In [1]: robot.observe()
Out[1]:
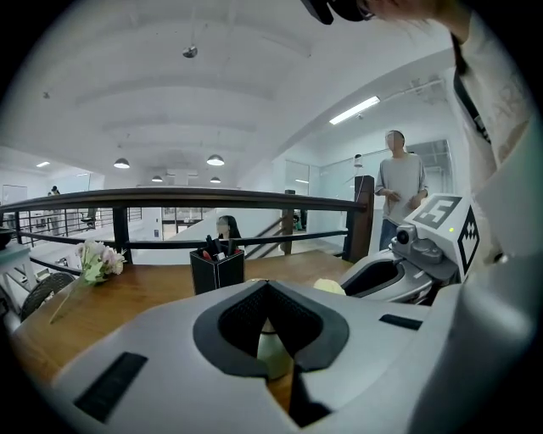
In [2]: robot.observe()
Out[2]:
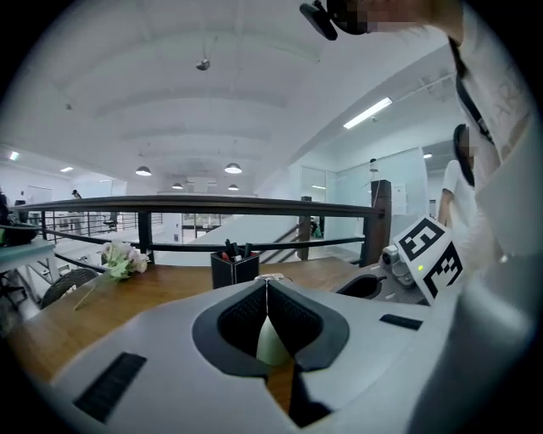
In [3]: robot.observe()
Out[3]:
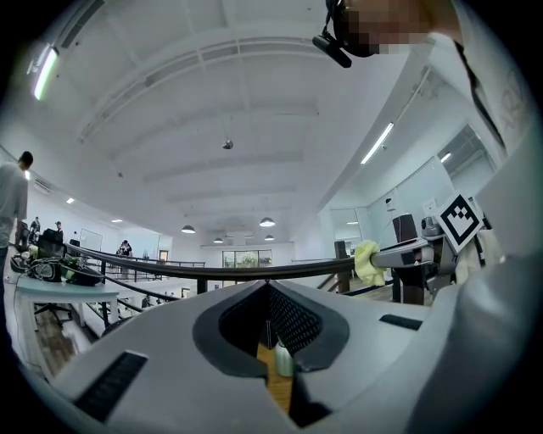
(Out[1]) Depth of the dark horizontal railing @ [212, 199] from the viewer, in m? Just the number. 0.51
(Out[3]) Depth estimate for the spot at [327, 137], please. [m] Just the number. 2.06
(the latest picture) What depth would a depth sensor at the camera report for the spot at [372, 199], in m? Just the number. 3.42
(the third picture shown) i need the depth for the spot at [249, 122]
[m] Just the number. 2.32
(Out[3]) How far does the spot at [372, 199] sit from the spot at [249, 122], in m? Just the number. 4.09
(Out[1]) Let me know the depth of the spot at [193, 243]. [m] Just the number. 0.52
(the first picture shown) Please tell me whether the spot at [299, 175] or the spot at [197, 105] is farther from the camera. spot at [299, 175]
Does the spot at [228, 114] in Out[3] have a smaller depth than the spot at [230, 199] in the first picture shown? nope
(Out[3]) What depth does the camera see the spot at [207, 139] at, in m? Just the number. 2.57
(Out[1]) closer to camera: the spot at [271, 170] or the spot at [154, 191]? spot at [154, 191]
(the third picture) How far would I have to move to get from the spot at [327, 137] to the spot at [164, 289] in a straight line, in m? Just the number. 7.56
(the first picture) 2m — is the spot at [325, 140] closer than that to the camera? nope
